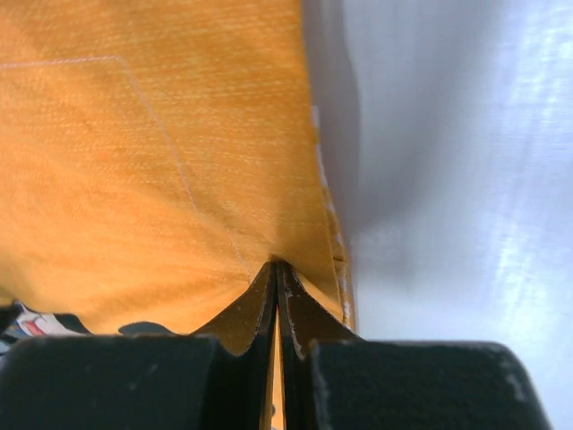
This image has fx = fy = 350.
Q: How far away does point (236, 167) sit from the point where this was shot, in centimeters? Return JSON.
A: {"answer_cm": 11.5}
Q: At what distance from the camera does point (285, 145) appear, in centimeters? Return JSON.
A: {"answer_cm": 10.3}
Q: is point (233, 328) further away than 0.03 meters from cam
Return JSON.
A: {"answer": true}
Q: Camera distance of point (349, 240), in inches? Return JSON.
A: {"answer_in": 4.9}
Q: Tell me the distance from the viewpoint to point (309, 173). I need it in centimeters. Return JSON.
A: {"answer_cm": 10.7}
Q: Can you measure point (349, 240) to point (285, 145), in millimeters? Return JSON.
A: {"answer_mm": 42}
